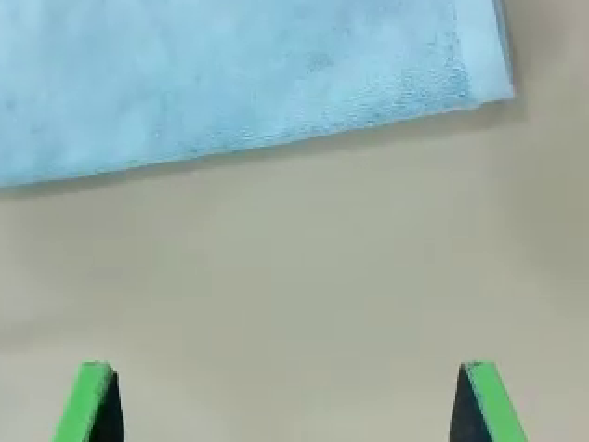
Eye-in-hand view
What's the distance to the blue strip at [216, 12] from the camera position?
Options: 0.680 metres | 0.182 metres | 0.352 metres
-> 0.352 metres
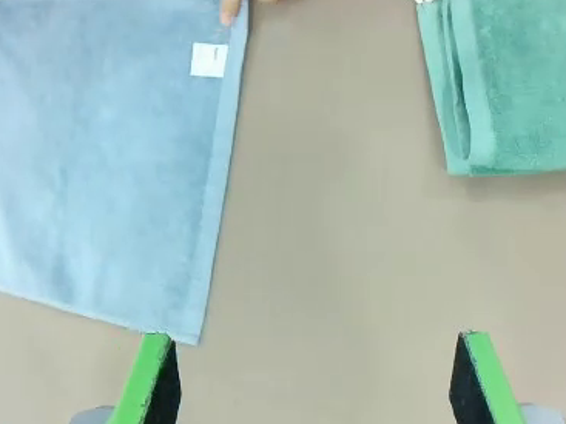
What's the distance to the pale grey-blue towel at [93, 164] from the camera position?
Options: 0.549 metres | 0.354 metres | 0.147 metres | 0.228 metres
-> 0.549 metres
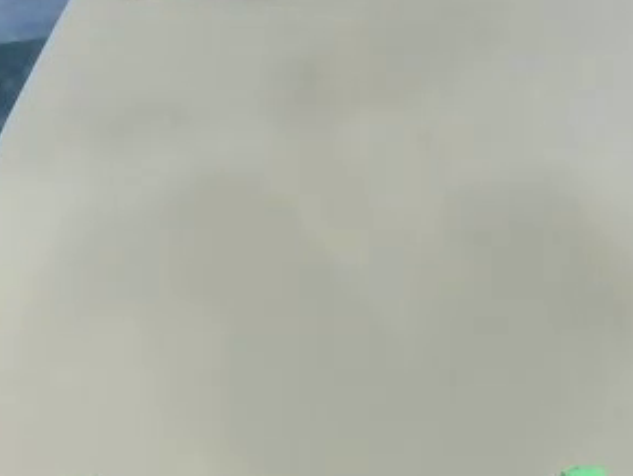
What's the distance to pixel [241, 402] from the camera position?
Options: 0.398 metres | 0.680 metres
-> 0.398 metres
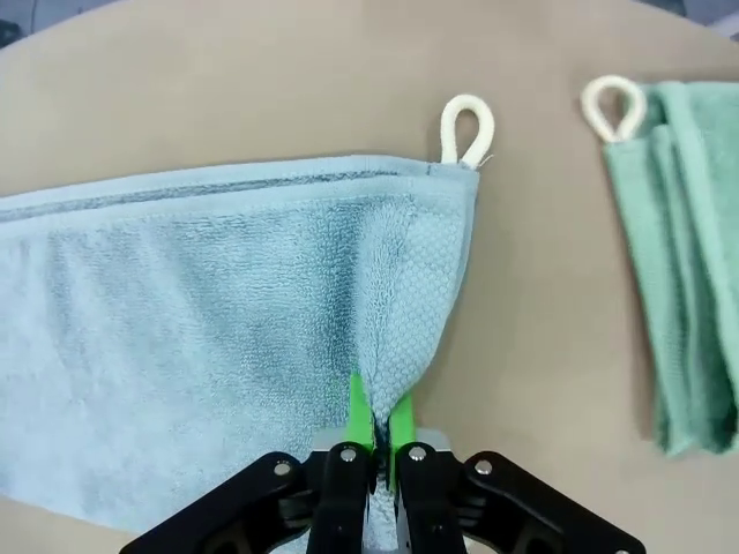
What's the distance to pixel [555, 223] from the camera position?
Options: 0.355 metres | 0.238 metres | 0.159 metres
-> 0.159 metres
